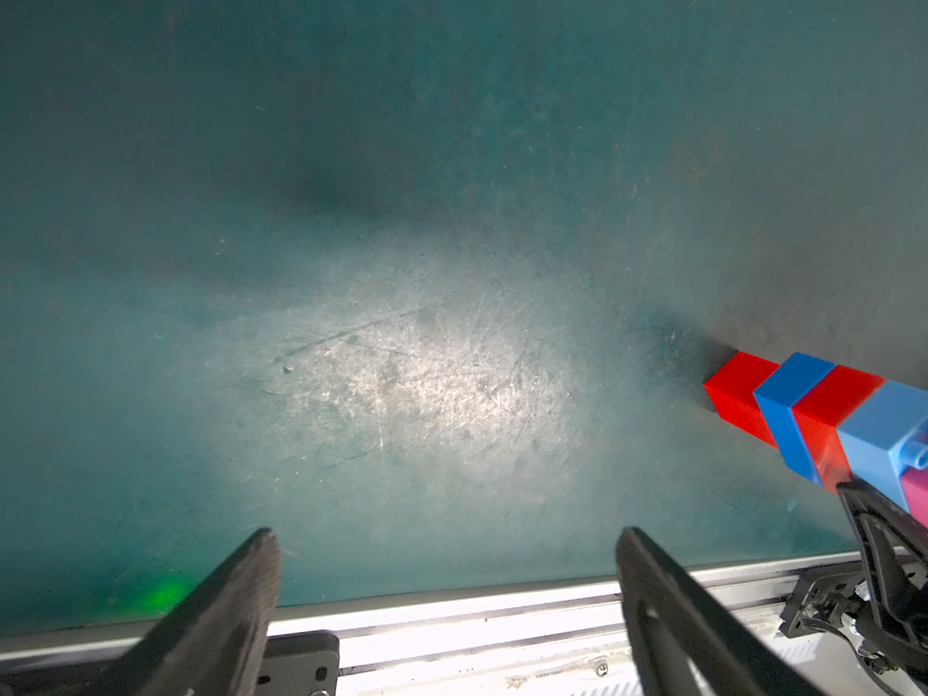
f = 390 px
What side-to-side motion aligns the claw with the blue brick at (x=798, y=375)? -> Right 0.176m
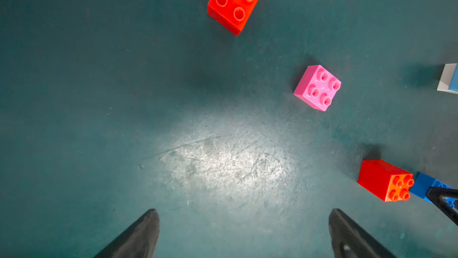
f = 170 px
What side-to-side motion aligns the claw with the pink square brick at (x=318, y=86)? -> Right 0.071m
